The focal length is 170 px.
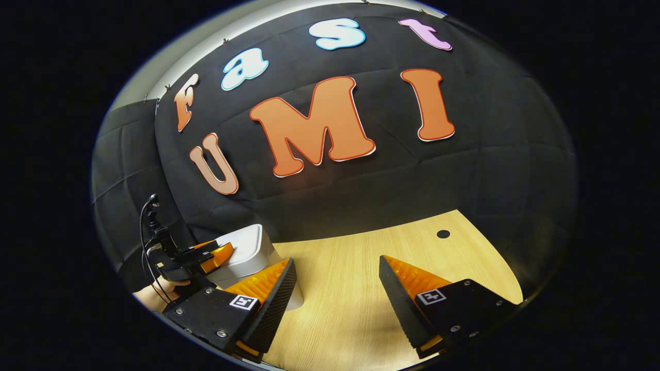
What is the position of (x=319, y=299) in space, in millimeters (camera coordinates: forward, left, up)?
(432, 32, -399)

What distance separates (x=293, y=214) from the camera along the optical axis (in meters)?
0.61

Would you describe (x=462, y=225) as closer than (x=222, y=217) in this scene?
Yes

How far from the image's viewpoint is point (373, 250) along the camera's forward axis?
1.840 ft

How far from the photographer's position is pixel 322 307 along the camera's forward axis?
1.299 feet

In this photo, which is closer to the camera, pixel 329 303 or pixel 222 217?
pixel 329 303

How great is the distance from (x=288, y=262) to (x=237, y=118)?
21.60 inches

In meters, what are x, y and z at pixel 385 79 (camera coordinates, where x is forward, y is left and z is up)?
(0.364, -0.160, 0.363)

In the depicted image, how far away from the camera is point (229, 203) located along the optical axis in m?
0.62

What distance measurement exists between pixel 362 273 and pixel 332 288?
0.370ft

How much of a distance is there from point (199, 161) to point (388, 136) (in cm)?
74.5

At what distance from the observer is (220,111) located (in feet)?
1.48

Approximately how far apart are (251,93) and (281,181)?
36.2 cm

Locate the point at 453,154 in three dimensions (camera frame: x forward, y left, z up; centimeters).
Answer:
(44.1, -41.6, 13.4)

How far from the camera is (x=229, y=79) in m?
0.40

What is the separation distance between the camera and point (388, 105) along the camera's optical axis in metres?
0.41

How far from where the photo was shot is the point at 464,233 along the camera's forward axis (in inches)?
17.46

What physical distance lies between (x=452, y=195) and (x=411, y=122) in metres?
0.35

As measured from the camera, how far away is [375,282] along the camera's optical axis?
434 mm

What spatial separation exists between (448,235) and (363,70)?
672 millimetres
